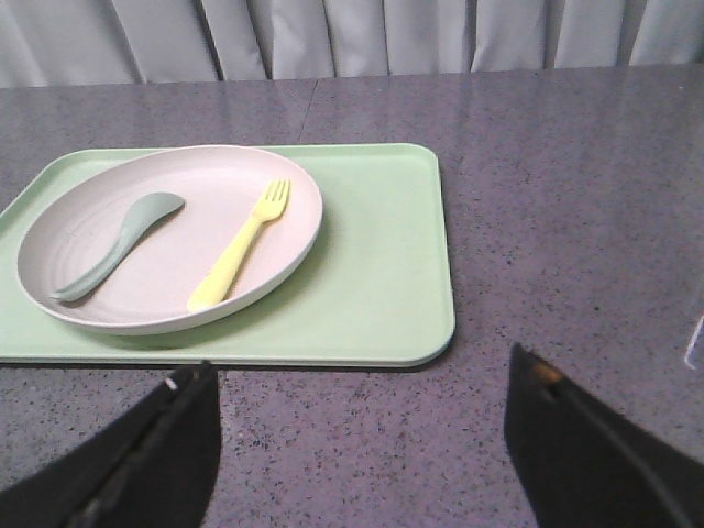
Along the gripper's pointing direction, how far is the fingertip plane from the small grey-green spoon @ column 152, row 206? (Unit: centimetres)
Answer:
~33.3 cm
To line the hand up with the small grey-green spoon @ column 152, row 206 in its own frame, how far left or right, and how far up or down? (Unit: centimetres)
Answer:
16.7 cm to the left, then 5.1 cm down
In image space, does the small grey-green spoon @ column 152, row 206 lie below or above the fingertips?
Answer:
above
